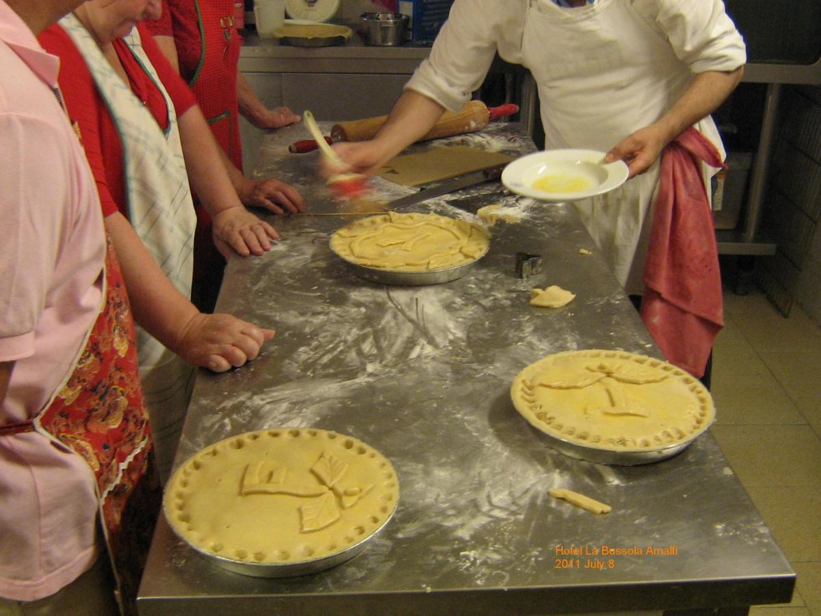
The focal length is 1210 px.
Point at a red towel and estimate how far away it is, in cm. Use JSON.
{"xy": [683, 258], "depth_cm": 226.9}
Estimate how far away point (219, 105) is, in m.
2.678
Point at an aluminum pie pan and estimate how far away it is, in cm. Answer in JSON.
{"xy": [289, 565], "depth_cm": 142.3}
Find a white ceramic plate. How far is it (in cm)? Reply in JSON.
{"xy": [564, 174], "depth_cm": 212.9}
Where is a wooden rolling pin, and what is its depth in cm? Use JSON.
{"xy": [440, 128], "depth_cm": 269.4}
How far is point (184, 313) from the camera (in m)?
1.807
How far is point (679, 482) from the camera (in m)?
1.552
